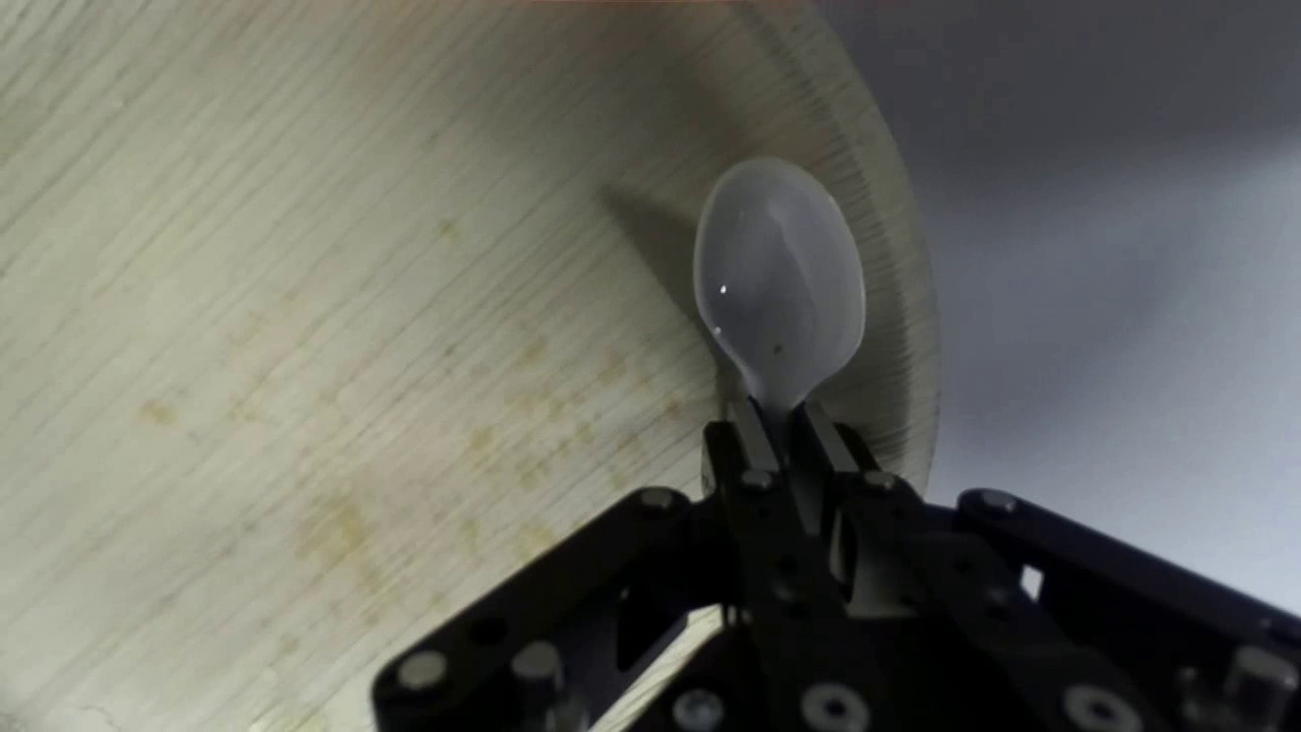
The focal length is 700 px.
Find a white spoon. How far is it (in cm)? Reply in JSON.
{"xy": [782, 269], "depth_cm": 16.4}
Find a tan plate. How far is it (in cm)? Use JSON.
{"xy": [386, 284], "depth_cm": 17.6}
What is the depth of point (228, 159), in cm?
16.9
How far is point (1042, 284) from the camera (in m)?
0.168
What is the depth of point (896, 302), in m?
0.171
